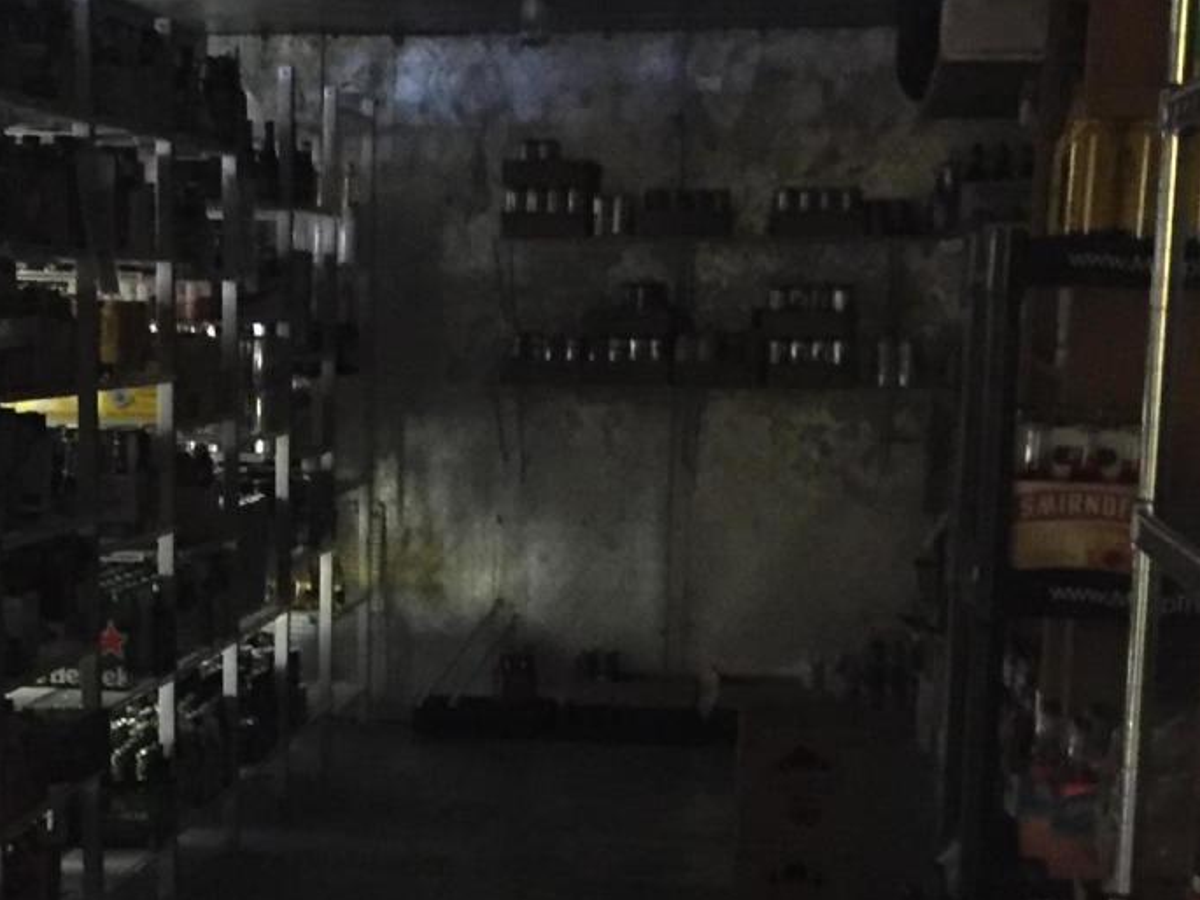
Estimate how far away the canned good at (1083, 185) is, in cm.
361.7
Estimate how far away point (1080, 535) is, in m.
3.636
